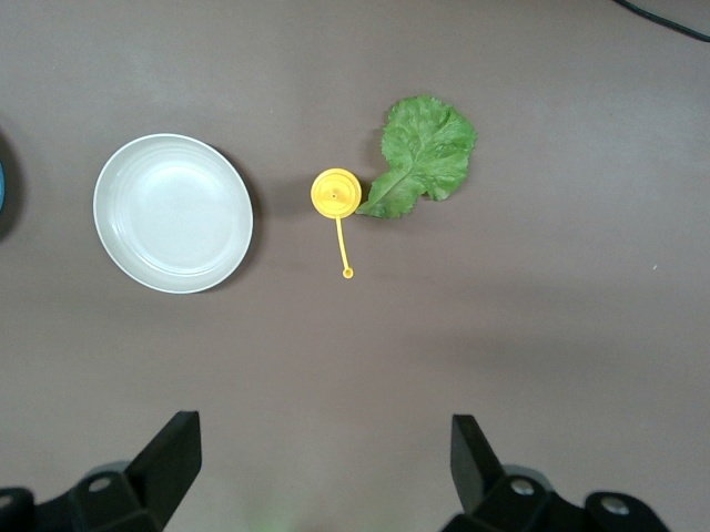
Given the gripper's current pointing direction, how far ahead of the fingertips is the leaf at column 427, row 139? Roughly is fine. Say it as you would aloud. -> thirty-eight centimetres
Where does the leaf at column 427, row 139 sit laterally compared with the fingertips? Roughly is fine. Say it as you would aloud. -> right: ten centimetres
